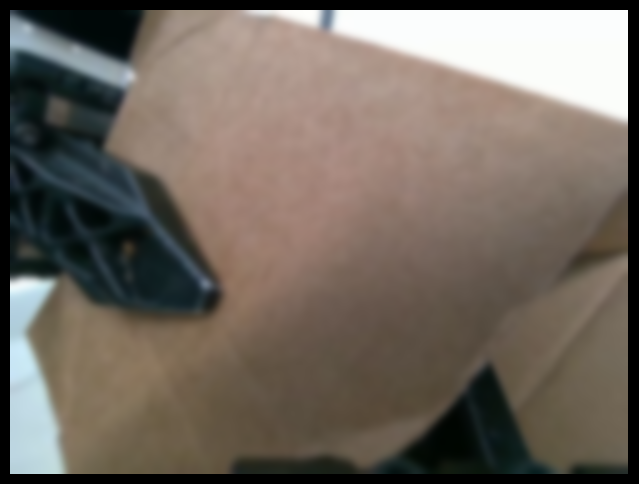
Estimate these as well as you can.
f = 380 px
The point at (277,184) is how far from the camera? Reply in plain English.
The depth of the point at (277,184) is 6 cm.
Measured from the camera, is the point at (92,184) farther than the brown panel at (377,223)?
yes
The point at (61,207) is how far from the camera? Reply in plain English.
Measured from the camera, the point at (61,207) is 8 cm away.
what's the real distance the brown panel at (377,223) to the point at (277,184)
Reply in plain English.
Straight-line distance, the brown panel at (377,223) to the point at (277,184): 2 cm.
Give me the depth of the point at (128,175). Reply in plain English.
The range from the camera to the point at (128,175) is 8 cm.
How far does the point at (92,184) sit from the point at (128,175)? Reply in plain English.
As the crow flies, the point at (128,175) to the point at (92,184) is 1 cm.
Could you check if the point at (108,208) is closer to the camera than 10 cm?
yes
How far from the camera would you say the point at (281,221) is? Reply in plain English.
Seen from the camera, the point at (281,221) lies at a depth of 6 cm.
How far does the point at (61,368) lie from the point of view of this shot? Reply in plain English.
From where the picture was taken, the point at (61,368) is about 10 cm away.
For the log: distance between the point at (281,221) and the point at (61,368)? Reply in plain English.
Taking depth into account, the point at (281,221) and the point at (61,368) are 8 cm apart.
